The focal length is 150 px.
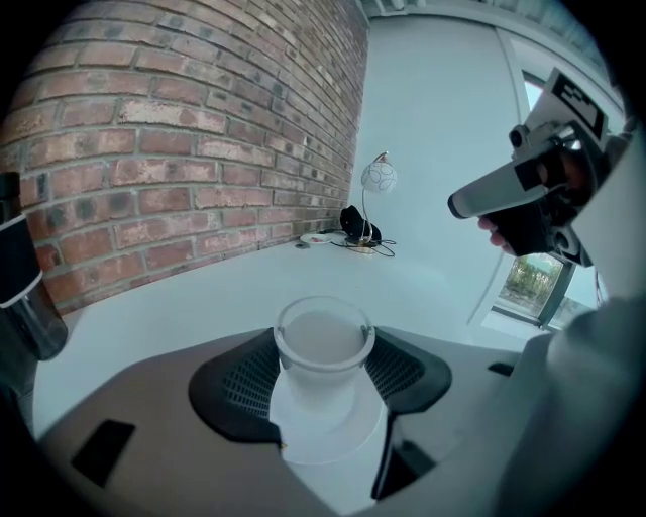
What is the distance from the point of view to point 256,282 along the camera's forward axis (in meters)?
0.323

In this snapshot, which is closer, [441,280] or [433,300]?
[433,300]

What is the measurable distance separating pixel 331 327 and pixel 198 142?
41.4 cm

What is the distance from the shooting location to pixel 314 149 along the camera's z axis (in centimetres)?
54.9

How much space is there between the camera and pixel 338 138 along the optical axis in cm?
66.8

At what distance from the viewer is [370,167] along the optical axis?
483 millimetres

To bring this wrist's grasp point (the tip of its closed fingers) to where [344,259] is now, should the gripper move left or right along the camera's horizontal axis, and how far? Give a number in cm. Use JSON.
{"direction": "right", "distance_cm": 7.0}

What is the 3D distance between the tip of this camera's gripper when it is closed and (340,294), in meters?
0.228

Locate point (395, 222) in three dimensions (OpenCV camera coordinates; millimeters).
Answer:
(453, -212, 889)

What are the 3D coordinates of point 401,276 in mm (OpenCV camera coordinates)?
(261, 65, 472)

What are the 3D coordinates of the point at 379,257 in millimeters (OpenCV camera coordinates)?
(230, 6, 600)

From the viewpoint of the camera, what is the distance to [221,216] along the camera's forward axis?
0.338 meters

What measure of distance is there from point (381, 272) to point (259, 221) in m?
0.419

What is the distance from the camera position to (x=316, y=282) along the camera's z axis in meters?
0.366

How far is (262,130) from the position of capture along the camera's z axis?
0.340 m

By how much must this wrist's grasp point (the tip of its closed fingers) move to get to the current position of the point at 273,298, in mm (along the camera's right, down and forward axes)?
(-104, 28, 175)

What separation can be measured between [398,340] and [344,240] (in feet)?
2.219

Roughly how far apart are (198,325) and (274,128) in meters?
0.523

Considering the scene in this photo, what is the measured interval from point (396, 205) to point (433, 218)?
0.238m

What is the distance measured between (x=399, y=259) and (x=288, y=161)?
59.5 centimetres

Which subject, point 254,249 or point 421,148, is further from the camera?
point 421,148

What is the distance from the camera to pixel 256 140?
34.0 centimetres

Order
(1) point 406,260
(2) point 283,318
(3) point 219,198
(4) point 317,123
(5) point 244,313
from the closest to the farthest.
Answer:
(2) point 283,318 < (5) point 244,313 < (3) point 219,198 < (4) point 317,123 < (1) point 406,260

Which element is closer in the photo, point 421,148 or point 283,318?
point 283,318

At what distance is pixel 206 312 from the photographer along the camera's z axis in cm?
21.3

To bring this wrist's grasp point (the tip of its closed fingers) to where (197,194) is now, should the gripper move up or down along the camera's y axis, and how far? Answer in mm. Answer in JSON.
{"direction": "up", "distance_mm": 191}

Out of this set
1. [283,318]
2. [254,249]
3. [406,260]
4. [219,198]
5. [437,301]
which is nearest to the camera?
[283,318]
